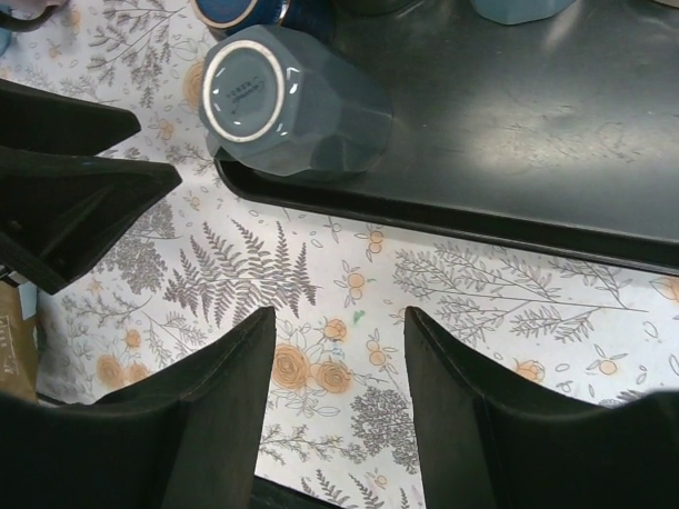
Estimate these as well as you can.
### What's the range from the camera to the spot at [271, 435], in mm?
378

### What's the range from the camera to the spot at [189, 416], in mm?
68

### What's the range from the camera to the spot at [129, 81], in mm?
381

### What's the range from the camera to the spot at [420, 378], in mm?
118

